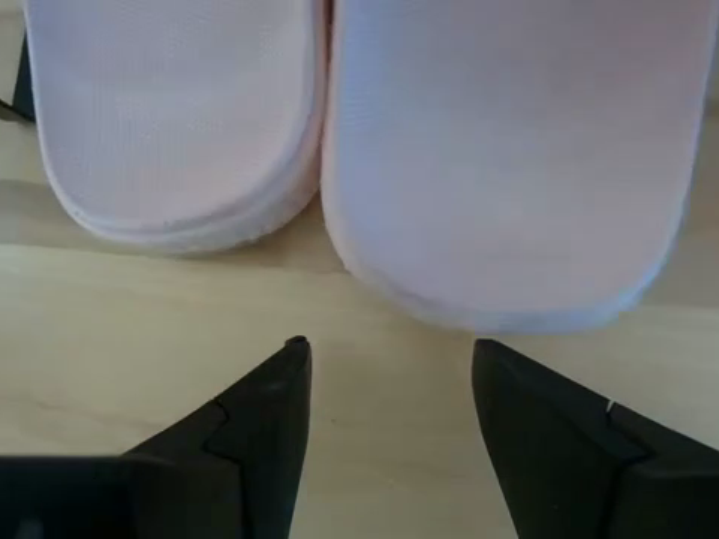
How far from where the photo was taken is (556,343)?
0.124 meters

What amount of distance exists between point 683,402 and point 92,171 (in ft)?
0.520

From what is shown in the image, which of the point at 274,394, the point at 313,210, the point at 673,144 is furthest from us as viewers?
the point at 313,210

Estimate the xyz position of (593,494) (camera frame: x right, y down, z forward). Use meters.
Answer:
(0.029, 0.028, 0.062)

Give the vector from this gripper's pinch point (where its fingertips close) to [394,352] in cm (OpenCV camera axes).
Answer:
(0.5, 0.2, 1.8)

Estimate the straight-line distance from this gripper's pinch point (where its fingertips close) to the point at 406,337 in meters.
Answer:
0.020

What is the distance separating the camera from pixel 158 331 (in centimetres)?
13.4

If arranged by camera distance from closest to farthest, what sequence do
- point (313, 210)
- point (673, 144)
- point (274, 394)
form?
point (274, 394), point (673, 144), point (313, 210)

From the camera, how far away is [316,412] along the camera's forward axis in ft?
0.419

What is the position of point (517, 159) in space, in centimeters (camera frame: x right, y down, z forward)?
(3.5, -2.5, 11.1)

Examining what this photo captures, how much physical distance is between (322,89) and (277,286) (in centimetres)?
5.3

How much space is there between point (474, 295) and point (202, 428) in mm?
66

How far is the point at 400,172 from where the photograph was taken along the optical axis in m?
0.112

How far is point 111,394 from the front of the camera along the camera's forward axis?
13.3cm

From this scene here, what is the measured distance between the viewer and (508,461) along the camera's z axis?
8.4 centimetres

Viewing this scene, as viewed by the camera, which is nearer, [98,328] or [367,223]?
[367,223]

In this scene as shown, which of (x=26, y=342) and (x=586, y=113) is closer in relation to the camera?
(x=586, y=113)

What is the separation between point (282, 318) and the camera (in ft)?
0.430

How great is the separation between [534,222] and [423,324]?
38 mm

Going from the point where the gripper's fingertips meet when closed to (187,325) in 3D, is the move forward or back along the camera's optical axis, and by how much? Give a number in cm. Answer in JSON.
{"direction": "forward", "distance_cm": 2.3}

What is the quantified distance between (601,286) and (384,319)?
52 mm

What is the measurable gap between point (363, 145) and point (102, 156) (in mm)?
68

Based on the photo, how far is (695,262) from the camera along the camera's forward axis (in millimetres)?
124

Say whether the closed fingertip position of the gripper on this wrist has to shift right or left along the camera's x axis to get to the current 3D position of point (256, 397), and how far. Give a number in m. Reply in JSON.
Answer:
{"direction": "left", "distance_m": 0.020}

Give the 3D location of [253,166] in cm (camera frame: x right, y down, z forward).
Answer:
(-2.6, -2.5, 11.7)

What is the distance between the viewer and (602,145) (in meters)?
0.110
